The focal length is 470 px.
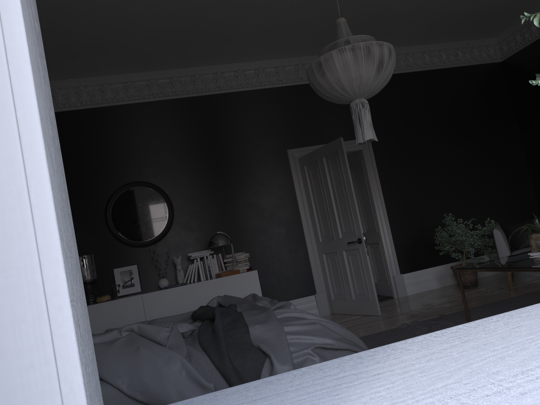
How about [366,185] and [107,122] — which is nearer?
[107,122]

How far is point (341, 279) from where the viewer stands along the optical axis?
661 cm

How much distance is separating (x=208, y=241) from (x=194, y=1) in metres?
3.13

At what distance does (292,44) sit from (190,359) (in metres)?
5.17

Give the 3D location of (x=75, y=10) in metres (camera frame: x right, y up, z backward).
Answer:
(-2.00, 2.07, -4.80)

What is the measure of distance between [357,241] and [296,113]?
2313 millimetres

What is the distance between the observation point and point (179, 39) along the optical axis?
19.2 feet

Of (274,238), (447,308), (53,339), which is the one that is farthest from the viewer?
(274,238)

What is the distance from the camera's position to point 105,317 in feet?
18.3

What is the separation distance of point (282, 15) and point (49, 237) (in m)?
5.86

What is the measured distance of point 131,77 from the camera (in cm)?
658

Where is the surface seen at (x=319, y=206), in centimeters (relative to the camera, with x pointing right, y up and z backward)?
(72, 7, -684)

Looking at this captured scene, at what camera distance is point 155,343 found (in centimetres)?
283

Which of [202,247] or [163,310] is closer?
[163,310]

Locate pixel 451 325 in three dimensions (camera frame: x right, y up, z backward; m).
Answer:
(1.82, -1.14, -4.69)

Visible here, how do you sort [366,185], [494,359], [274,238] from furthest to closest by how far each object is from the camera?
[366,185]
[274,238]
[494,359]

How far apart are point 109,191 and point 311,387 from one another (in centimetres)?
620

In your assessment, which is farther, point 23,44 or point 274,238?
point 274,238

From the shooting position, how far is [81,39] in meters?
5.40

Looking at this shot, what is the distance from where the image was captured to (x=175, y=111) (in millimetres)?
6761

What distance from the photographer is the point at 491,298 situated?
570cm

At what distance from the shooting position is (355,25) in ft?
21.2

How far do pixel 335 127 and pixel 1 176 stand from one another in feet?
23.3
